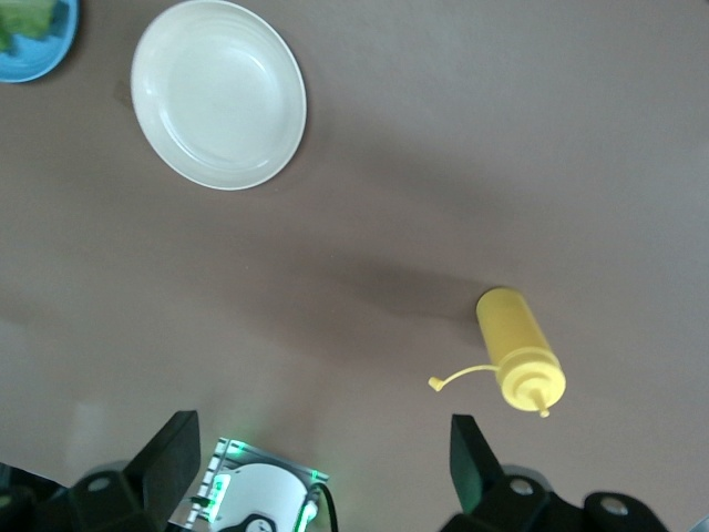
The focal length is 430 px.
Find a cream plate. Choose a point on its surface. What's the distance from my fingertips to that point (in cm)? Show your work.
Where the fingertips would meet: pixel (328, 424), depth ~ 16.4 cm
Cream plate: pixel (217, 88), depth ~ 49.1 cm
Forward = object depth - fingertip depth = 49.1 - 16.4 = 32.7 cm
Right of the fingertips ~ -15.0 cm
Down from the fingertips ~ -26.7 cm
Total distance = sqrt(forward**2 + right**2 + down**2) = sqrt(32.7**2 + (-15.0)**2 + (-26.7)**2) = 44.8 cm
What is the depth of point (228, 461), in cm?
74.2
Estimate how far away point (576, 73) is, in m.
0.453
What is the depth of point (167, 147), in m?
0.514
